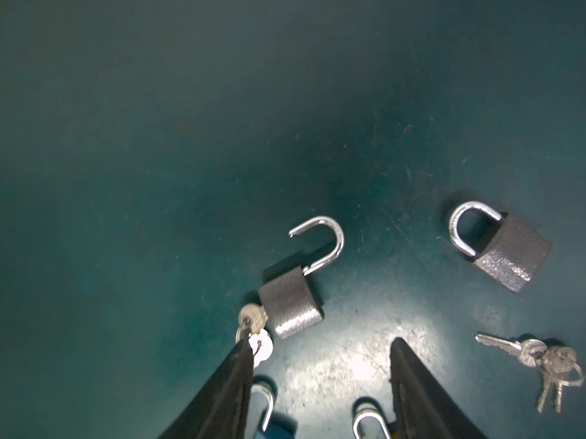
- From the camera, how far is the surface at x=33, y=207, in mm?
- 184mm or so.
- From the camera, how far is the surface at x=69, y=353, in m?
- I'd say 0.190m.
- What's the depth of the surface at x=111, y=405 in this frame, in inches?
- Its depth is about 7.4in.
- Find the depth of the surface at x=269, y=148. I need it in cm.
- I'd say 14.9cm.
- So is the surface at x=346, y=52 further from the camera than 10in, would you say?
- no
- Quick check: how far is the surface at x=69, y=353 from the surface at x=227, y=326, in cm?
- Roughly 11.3cm.
